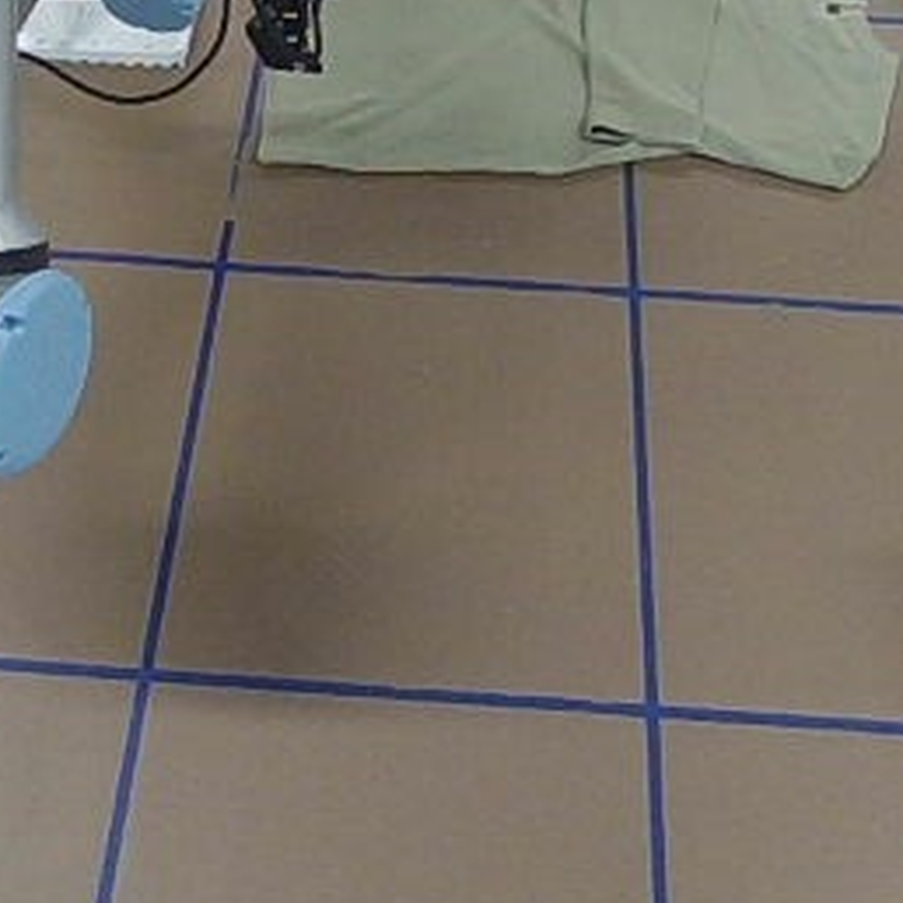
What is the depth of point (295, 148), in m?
1.328
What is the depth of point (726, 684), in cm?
101.7
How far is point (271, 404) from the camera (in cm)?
116.1
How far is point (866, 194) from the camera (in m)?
1.307
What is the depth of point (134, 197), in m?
1.299
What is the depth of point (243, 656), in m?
1.030
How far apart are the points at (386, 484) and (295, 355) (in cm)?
15.8
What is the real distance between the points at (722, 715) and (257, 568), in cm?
38.8
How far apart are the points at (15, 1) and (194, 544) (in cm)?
53.8
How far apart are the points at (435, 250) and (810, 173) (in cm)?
39.1
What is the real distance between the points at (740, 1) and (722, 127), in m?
0.216
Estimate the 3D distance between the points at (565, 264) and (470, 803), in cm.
51.9
